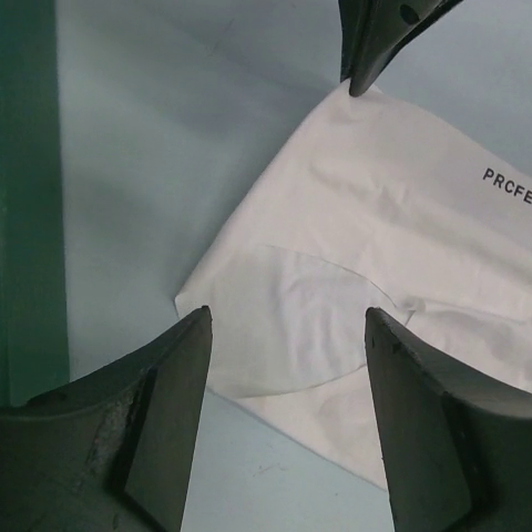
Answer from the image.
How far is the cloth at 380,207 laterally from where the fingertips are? Looks like 0.055 metres right.
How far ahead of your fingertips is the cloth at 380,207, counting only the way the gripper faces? Around 0.110 metres to go.
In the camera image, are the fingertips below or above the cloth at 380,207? The fingertips appear below the cloth at 380,207 in the camera image.
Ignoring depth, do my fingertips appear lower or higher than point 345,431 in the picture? In the picture, the fingertips appear higher than point 345,431.
